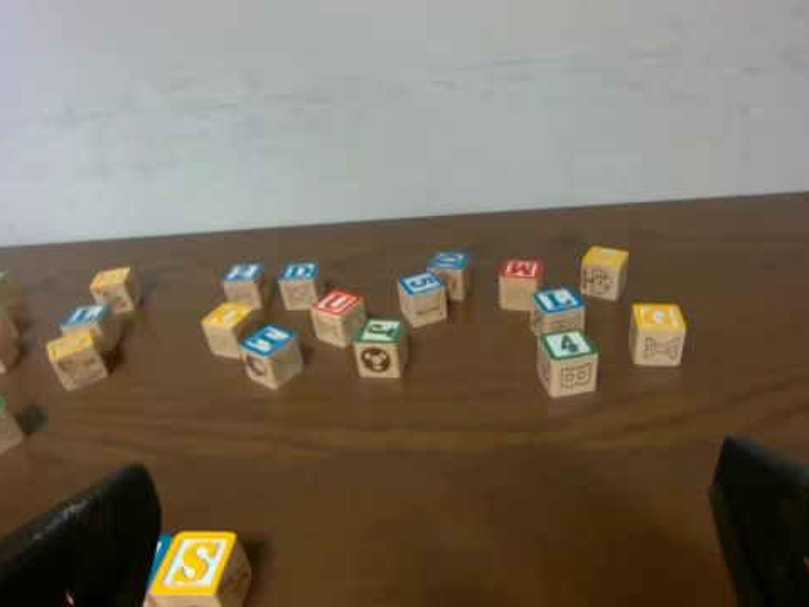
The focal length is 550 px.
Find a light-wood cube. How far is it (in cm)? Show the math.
Position in the image: (656, 329)
Edge pixels: (657, 304), (657, 365)
Size in pixels = 365 - 304 = 61 px
True size ≈ 4.1 cm
Depth = focal length × true size / size in pixels = 550 × 4.1 / 61 = 37.0 cm
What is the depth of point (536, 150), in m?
0.587
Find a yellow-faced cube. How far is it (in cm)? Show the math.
Position in the image: (76, 359)
Edge pixels: (67, 336), (85, 383)
Size in pixels = √((85 - 67)² + (383 - 336)²) = 50 px
True size ≈ 3.8 cm
Depth = focal length × true size / size in pixels = 550 × 3.8 / 50 = 41.8 cm
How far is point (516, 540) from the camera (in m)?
0.270
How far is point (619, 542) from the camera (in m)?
0.263
